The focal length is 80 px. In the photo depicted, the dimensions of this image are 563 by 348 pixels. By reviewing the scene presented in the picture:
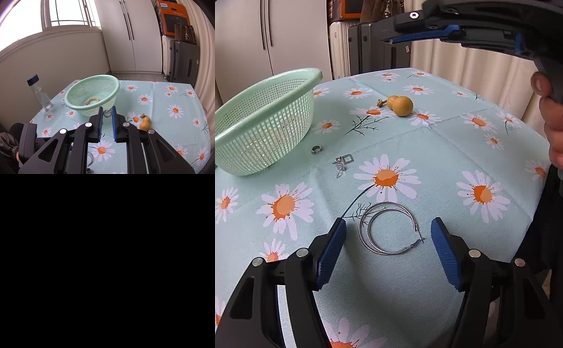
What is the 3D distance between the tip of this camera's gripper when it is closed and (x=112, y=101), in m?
0.138

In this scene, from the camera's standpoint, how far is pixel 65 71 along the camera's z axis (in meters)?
0.812

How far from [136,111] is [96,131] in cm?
21.7

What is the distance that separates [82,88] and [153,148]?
0.366m

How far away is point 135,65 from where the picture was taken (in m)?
1.380

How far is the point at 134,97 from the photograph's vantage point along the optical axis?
12.43 inches

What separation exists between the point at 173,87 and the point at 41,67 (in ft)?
3.153

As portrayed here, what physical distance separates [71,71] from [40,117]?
26.34 inches

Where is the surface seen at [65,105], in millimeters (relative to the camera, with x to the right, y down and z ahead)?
(-205, 83, 370)

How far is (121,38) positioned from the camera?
1.197m

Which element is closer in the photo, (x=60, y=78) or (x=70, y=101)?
(x=70, y=101)

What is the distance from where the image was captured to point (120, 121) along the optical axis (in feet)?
0.276

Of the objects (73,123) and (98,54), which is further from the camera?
(98,54)

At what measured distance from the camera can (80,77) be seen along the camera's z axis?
3.382 ft

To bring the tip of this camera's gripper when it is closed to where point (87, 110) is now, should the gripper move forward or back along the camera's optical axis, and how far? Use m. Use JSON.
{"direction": "forward", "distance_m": 0.101}

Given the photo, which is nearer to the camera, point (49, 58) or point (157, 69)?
point (49, 58)

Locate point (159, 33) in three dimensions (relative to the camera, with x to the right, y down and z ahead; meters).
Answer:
(0.814, -0.856, 0.867)

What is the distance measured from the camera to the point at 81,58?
3.232ft

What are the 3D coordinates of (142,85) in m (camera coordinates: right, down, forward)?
(0.173, -0.017, 0.368)

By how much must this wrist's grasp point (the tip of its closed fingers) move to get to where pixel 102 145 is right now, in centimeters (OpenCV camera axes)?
(-1.2, 11.4, 5.2)

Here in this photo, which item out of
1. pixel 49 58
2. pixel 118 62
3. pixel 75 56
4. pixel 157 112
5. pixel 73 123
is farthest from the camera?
pixel 118 62

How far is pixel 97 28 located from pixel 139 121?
5.024 feet

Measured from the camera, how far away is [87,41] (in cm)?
102.7

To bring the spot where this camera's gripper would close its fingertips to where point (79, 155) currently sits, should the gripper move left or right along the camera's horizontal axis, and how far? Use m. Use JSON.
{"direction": "left", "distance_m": 0.019}

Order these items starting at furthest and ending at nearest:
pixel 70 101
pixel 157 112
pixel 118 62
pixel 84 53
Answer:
pixel 118 62 → pixel 84 53 → pixel 70 101 → pixel 157 112

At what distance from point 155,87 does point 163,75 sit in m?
1.067

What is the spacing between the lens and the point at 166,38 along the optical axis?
0.737 meters
